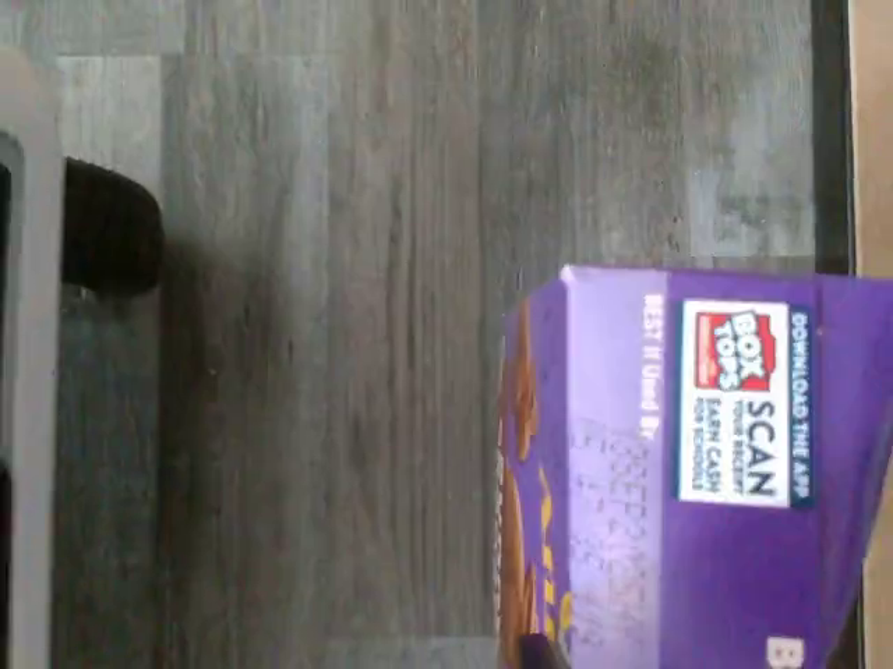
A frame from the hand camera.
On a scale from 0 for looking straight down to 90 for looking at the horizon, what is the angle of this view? 5 degrees
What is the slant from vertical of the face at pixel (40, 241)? 5 degrees
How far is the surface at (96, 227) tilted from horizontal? 85 degrees
